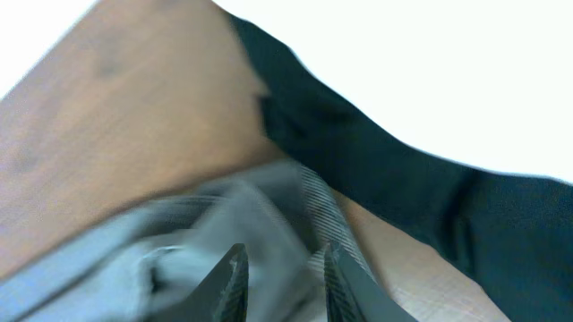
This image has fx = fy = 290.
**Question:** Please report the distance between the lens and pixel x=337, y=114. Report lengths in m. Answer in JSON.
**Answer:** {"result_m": 0.182}

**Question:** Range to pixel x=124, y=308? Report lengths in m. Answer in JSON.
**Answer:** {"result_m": 0.235}

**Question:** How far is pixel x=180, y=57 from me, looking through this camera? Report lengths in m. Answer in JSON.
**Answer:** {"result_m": 0.259}

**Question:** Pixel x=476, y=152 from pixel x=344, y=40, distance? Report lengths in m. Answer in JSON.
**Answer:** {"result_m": 0.108}

